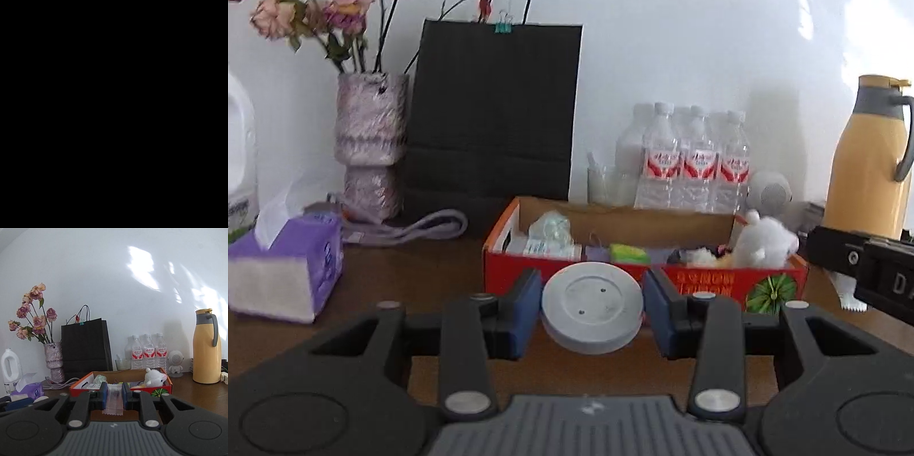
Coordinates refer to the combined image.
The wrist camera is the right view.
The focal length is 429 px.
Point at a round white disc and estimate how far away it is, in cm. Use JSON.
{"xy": [593, 313], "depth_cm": 13.6}
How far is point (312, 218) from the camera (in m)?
0.381
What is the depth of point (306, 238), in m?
0.338
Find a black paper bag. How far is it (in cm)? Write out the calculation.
Pixel: (493, 116)
Edge pixels: (478, 235), (495, 23)
Apparent size = √((495 − 478)² + (235 − 23)²) = 213 px
Real size ≈ 32.1 cm
Distance from the camera = focal length × real size ÷ apparent size = 429 × 32.1 ÷ 213 = 64.7 cm
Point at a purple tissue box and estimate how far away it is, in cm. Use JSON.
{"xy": [284, 270], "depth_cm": 29.8}
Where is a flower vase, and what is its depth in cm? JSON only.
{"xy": [369, 145], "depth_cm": 60.4}
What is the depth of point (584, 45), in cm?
70.7
